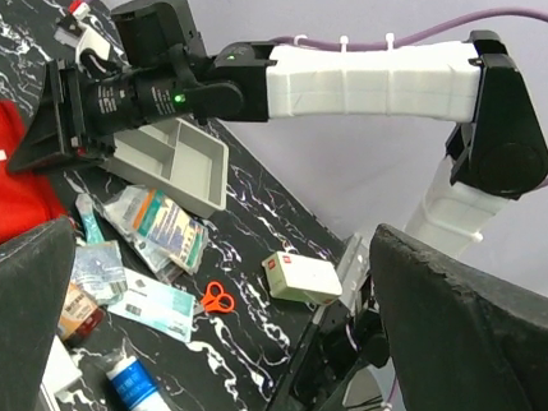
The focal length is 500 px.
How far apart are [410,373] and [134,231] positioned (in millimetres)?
496

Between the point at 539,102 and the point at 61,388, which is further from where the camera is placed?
the point at 539,102

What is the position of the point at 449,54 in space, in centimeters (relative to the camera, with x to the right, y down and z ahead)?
(14.6, -12.7, 42.7)

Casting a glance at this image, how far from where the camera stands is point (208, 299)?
0.615m

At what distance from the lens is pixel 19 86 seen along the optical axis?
1.998 feet

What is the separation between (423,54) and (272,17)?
0.441 metres

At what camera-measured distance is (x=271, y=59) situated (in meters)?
0.442

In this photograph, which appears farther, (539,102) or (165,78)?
(539,102)

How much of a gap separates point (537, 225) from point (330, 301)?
34.3 centimetres

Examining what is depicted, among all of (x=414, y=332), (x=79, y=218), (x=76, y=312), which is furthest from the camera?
(x=79, y=218)

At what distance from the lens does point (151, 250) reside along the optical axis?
1.919 ft

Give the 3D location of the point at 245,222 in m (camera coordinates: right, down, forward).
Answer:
(-0.043, 0.025, 0.753)

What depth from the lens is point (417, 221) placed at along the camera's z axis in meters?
0.532

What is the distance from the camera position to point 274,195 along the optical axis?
844 mm

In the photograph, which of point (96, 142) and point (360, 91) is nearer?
point (360, 91)

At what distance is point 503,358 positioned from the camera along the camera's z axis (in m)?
0.083

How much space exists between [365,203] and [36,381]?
80.6cm

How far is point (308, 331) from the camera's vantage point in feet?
2.316

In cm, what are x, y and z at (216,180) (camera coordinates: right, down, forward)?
(-8.5, -3.7, 73.4)

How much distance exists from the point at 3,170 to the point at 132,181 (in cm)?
17.4

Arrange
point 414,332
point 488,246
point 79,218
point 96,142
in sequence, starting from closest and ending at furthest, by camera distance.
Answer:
point 414,332, point 96,142, point 79,218, point 488,246

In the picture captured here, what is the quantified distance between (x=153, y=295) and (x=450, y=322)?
498 millimetres

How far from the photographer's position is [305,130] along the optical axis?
0.875 m
